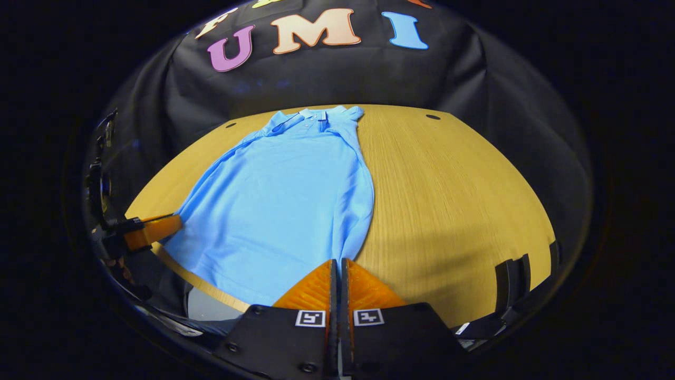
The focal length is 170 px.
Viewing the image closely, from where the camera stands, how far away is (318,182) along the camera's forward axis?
9.39 inches

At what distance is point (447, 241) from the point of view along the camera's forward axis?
153 mm

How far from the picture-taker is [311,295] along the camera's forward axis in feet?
0.290

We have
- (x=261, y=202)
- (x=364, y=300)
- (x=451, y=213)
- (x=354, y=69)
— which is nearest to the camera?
(x=364, y=300)

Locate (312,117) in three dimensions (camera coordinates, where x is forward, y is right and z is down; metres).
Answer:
(0.460, -0.077, -0.264)

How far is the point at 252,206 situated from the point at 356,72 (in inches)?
26.31

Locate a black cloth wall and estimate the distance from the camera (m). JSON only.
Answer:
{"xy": [327, 78], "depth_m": 0.534}

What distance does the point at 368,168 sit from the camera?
10.20 inches

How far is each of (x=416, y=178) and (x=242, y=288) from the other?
0.278 m

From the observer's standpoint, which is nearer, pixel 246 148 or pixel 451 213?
pixel 451 213

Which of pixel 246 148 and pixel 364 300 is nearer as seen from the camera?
pixel 364 300

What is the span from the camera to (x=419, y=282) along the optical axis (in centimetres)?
12.5

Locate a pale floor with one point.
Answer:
(203,309)

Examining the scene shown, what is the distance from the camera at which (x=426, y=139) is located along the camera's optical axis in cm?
33.7

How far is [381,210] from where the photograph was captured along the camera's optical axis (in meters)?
0.195

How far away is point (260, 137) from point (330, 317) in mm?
431

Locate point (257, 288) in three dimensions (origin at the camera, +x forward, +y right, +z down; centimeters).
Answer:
(12.9, -8.0, 10.6)

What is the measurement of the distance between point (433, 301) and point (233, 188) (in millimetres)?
319

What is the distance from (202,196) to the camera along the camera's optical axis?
22.8 centimetres
